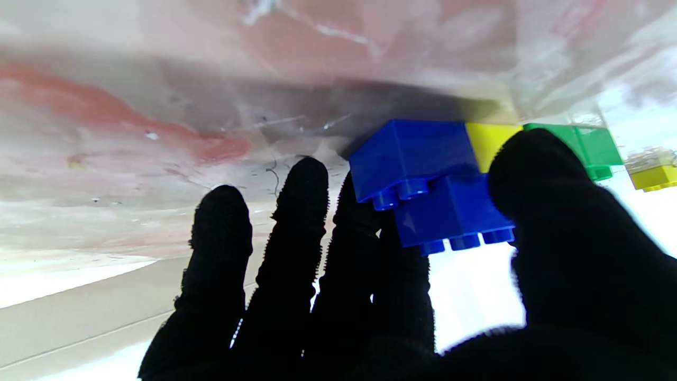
<question>How far away from the viewer does the spot at pixel [573, 89] sit?
(A) 9 cm
(B) 5 cm</question>
<answer>A</answer>
<question>i need the depth for the spot at pixel [142, 170]
(A) 6 cm
(B) 10 cm</question>
<answer>B</answer>
<question>Figure out whether the spot at pixel [404, 258] or the spot at pixel [69, 115] is nearer the camera.
(A) the spot at pixel [404, 258]
(B) the spot at pixel [69, 115]</question>
<answer>B</answer>
<question>Kindly provide the distance between the spot at pixel [413, 148] and the spot at pixel [148, 141].
(A) 8 cm
(B) 14 cm</question>
<answer>A</answer>
<question>Is the spot at pixel [148, 141] less than 4.3 cm from the camera?
(A) Yes
(B) No</question>
<answer>B</answer>
<question>Find the distance between the spot at pixel [413, 148] and the camera.
(A) 6 cm
(B) 9 cm</question>
<answer>B</answer>
<question>distance camera the spot at pixel [327, 112]
(A) 1 cm
(B) 8 cm
(C) 4 cm
(D) 2 cm</question>
<answer>B</answer>
<question>how far the spot at pixel [404, 258] from the spot at pixel [327, 112]
(A) 4 cm
(B) 6 cm</question>
<answer>B</answer>
